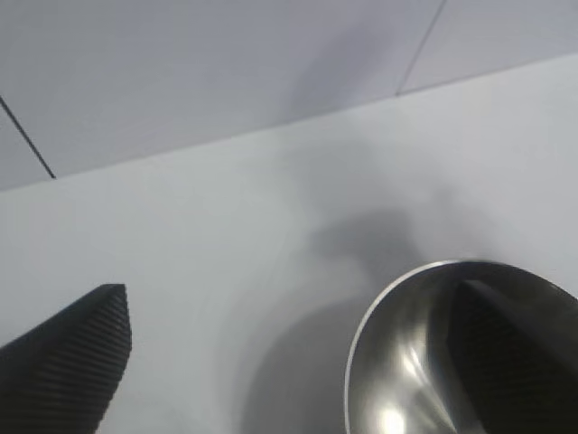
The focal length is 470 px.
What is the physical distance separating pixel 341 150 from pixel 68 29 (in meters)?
0.299

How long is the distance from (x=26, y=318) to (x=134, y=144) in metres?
0.178

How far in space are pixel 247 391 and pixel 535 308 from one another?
0.756ft

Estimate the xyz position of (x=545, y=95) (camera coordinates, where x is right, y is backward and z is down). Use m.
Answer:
(0.327, -0.613, -0.143)

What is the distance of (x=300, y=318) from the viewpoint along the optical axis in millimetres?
415

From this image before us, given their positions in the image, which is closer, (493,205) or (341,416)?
(341,416)

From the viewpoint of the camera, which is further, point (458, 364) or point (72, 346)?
point (458, 364)

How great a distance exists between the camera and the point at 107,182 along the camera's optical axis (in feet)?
1.522

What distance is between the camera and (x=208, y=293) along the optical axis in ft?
1.369

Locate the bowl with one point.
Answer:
[406,363]

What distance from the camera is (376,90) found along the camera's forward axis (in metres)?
0.540

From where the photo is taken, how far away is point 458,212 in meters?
0.496

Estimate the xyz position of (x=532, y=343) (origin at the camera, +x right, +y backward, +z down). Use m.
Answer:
(0.045, -0.088, 0.026)

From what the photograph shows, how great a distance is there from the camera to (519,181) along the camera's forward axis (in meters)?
0.528

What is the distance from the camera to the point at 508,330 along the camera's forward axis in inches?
3.74

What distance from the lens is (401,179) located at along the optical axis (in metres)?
0.512

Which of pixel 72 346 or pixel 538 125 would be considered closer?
pixel 72 346

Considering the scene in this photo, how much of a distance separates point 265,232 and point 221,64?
16.1 centimetres
